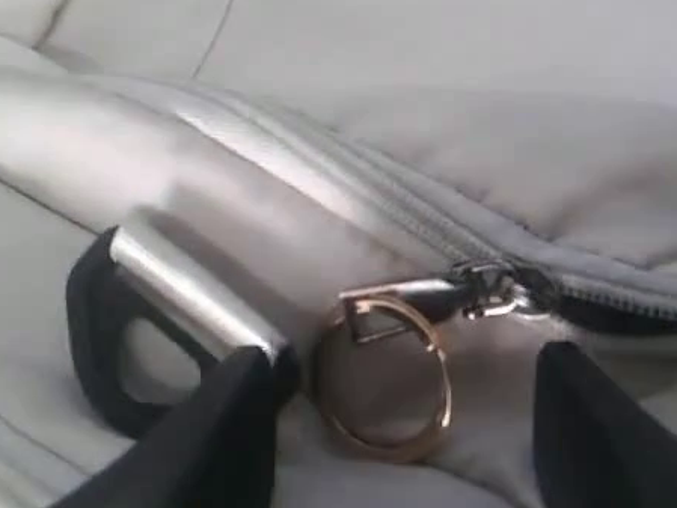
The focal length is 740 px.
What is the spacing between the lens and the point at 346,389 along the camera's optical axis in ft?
0.502

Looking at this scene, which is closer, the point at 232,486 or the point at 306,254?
the point at 232,486

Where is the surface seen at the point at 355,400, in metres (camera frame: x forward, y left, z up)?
(0.153, -0.003, -0.029)

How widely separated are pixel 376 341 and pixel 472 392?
0.021 meters

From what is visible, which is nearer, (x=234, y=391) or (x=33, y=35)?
(x=234, y=391)

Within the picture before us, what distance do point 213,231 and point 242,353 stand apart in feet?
0.171

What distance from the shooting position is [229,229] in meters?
0.160

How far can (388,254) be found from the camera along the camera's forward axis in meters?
0.154

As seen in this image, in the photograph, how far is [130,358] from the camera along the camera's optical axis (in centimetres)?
16.2

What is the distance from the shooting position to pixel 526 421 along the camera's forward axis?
14.2cm

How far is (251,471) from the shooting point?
0.351 feet

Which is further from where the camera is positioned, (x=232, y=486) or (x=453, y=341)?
(x=453, y=341)

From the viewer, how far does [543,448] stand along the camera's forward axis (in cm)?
11.3

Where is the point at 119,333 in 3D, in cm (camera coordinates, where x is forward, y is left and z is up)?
(16.2, 4.6, -1.6)

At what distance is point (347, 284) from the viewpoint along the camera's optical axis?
15.4 centimetres

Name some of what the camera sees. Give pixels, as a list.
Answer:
- zip ring [431,404]

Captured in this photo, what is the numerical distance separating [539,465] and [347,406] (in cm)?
4.6

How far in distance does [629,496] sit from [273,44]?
0.601 feet
